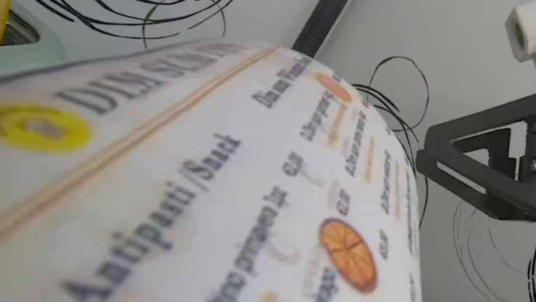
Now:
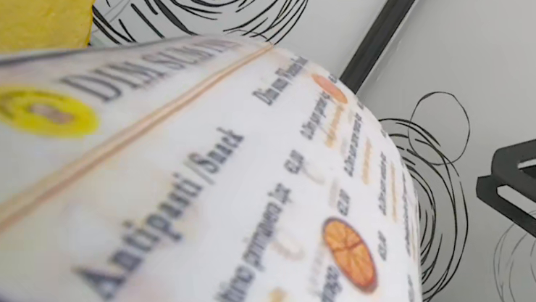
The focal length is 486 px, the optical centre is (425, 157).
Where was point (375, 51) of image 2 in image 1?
[331, 14]
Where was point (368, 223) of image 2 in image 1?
moved
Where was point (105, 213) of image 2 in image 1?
moved
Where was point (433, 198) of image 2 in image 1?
hidden
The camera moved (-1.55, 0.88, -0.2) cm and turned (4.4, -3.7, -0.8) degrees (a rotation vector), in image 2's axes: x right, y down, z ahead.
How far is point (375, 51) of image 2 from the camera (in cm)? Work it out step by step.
Match in image 1: (331, 14)
Lens distortion: small, but non-square pixels can throw off triangulation
Estimated depth ≈ 87.4 cm
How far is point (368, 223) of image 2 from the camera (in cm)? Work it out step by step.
Match in image 1: it moved, so can't triangulate
Estimated depth ≈ 11.2 cm
